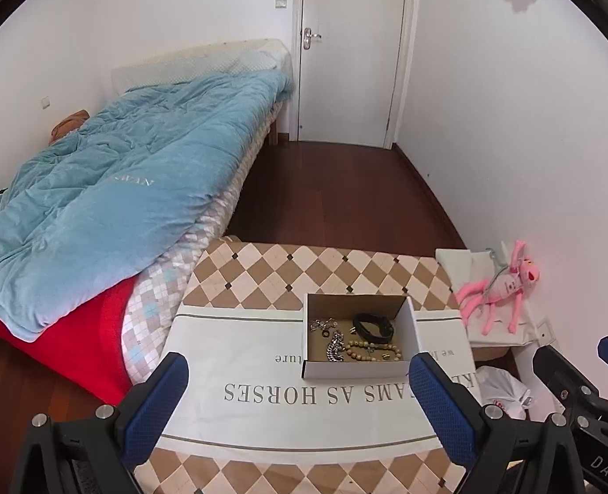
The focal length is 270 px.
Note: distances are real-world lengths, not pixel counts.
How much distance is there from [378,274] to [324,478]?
0.412m

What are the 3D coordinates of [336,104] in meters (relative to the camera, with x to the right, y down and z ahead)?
(0.279, -1.222, 2.072)

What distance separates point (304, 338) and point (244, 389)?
0.425 feet

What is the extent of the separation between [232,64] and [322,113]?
2.826 feet

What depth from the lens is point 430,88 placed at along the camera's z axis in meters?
1.498

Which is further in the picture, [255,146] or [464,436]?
[255,146]

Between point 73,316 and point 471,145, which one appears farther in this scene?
point 471,145

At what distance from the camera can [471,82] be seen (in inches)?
40.30

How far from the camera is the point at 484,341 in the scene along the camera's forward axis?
70.3cm

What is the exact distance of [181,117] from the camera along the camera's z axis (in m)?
1.082

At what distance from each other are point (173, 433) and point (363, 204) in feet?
4.960

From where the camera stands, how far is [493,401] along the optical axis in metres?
0.590

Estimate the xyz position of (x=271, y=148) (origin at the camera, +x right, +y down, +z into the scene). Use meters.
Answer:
(-0.267, -0.840, 2.180)

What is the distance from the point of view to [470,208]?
119.6cm

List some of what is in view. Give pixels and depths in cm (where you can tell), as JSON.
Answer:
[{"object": "light blue quilt", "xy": [119, 206], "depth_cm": 44.0}, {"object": "black band", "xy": [374, 325]}, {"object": "shallow open white cardboard box", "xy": [357, 369], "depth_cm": 36.2}, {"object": "white lettered banner", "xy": [251, 373], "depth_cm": 39.1}, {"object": "brown-and-cream diamond-patterned cloth", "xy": [295, 263], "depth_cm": 57.6}, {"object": "heavy silver chain", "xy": [335, 351]}]

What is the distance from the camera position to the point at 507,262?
2.724 ft

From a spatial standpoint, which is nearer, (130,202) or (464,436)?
(464,436)

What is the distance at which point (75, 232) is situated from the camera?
36.7 cm
